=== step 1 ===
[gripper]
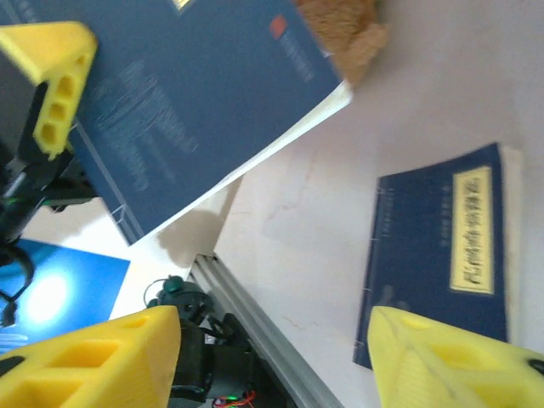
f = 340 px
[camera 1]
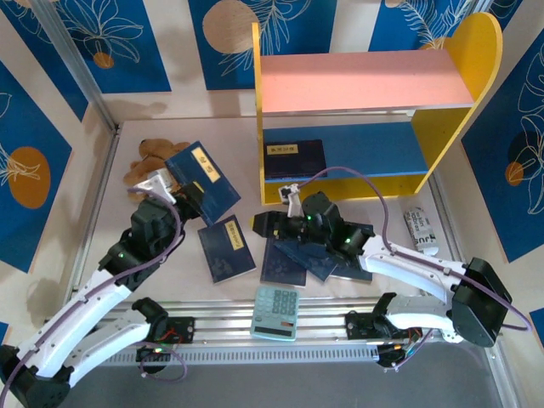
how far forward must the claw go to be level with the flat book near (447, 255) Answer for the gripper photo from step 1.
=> The flat book near (447, 255): 149 mm.
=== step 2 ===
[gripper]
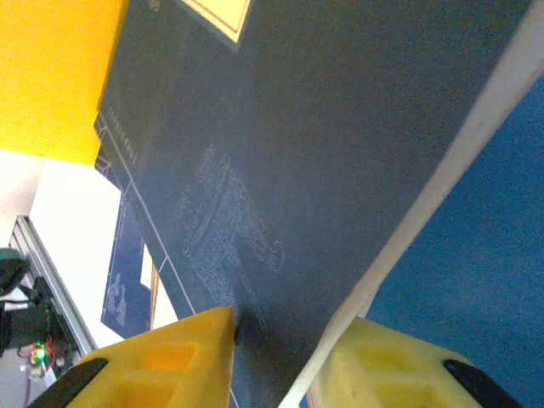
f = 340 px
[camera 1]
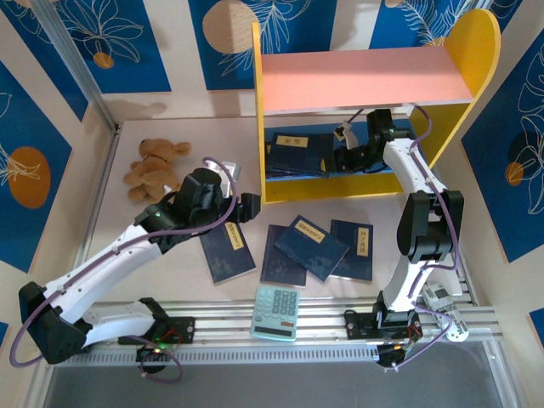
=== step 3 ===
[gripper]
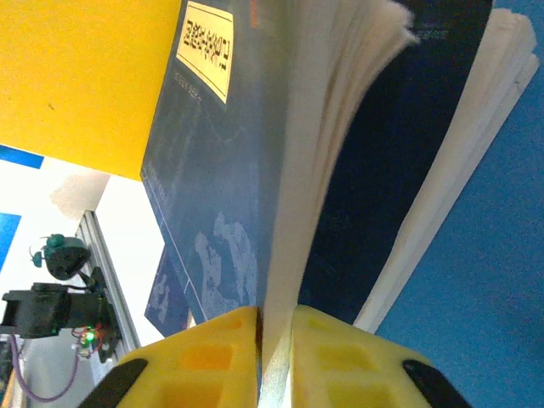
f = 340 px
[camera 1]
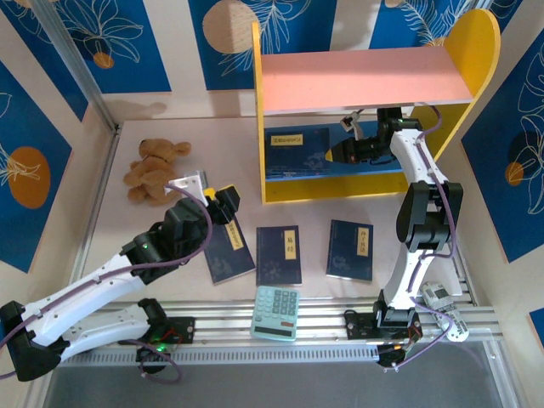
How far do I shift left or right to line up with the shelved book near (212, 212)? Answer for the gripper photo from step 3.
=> 26 mm left, more or less.
